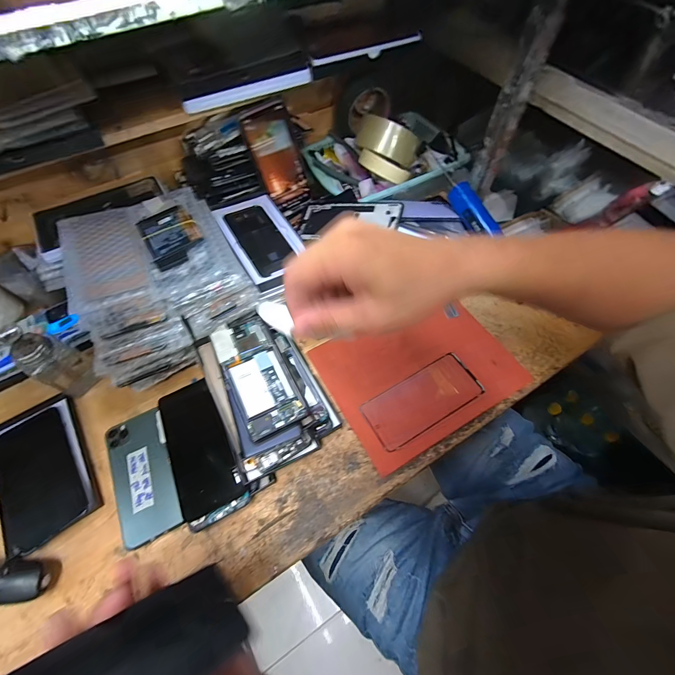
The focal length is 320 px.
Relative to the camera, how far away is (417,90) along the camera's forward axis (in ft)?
2.576

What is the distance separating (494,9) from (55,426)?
0.823 metres

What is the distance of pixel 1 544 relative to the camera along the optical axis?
0.352 meters

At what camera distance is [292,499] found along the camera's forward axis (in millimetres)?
380

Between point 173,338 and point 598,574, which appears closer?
point 598,574

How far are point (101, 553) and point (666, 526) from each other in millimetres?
518

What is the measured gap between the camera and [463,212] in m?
0.549

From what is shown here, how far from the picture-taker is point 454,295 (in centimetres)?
22.1

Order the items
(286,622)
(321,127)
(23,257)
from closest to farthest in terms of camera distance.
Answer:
(23,257)
(321,127)
(286,622)

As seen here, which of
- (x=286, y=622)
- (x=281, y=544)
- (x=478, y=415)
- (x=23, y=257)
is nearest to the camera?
(x=281, y=544)

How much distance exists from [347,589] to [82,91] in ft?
2.389

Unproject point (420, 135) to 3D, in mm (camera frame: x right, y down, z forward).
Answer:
(167, -406, 658)

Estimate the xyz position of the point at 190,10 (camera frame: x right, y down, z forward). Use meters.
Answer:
(-0.094, -0.208, 0.212)

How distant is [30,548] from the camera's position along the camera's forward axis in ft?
1.150

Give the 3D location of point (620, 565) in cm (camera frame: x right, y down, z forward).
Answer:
(20.8, 16.8, 23.0)

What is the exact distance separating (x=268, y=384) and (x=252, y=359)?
0.042m

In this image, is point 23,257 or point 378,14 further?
point 378,14

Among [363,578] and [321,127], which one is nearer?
[363,578]

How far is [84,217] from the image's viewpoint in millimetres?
429

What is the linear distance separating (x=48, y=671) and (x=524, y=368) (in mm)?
643

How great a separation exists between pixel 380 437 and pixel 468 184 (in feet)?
1.475

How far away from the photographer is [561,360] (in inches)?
18.13

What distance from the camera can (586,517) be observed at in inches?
11.13
